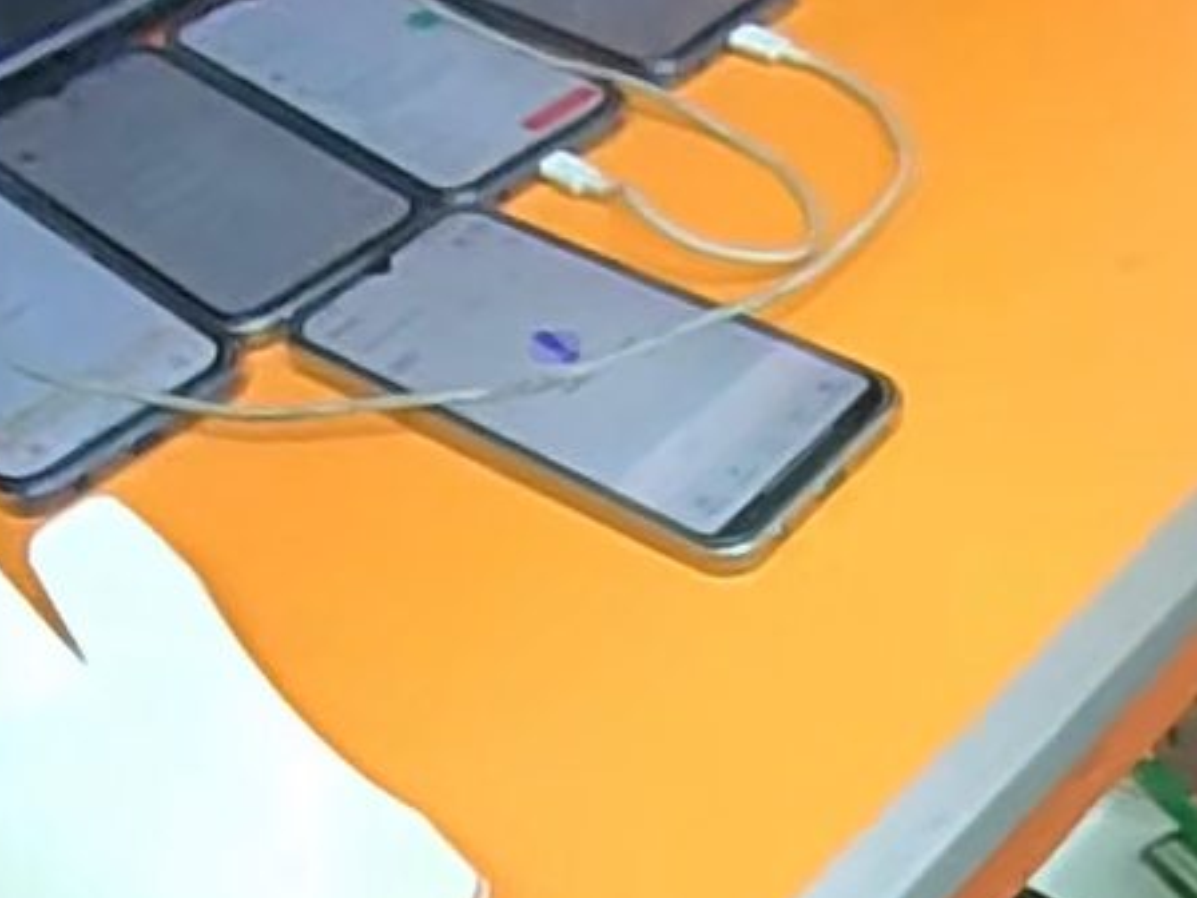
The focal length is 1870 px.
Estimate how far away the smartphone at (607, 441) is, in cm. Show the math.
Edge pixels: (343, 288), (833, 487)
Physical span across the line of sight ≈ 14.8 cm
Span in the image = √((833 − 343)² + (487 − 288)²) = 529 px
Distance = focal length × physical span / span in the image = 1870 × 14.8 / 529 = 52.3 cm
